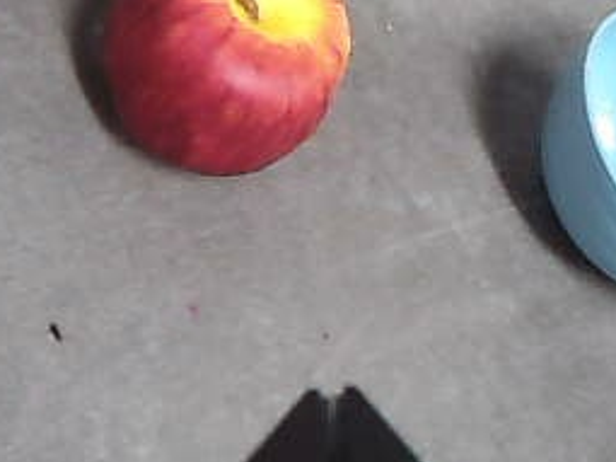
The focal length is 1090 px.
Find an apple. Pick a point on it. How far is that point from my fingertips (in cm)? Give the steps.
Where the fingertips would meet: at (343, 417), depth ≈ 12.3 cm
Apple: at (228, 25), depth ≈ 31.2 cm
Forward = object depth - fingertip depth = 31.2 - 12.3 = 18.9 cm
Right of the fingertips ≈ -3.1 cm
Down from the fingertips ≈ -6.6 cm
Distance = √(forward² + right² + down²) = √(18.9² + (-3.1)² + (-6.6)²) = 20.3 cm
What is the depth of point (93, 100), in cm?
35.5
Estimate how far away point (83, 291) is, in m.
0.325
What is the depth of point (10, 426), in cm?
29.8
